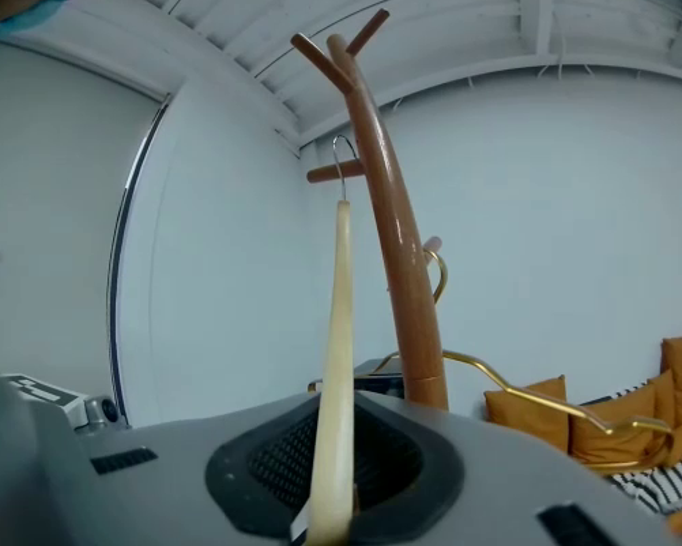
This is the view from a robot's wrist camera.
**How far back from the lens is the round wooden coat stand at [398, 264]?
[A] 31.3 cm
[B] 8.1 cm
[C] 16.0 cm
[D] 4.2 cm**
[C]

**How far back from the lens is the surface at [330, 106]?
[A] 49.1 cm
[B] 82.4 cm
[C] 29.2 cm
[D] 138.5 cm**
[D]

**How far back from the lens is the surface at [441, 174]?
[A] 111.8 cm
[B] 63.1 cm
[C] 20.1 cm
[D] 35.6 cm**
[A]

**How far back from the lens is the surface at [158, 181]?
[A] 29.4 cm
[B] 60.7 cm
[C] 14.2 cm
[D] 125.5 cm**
[B]

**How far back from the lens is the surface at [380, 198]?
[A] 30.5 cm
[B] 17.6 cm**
[B]

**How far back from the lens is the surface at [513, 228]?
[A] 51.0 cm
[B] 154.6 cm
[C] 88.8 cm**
[C]

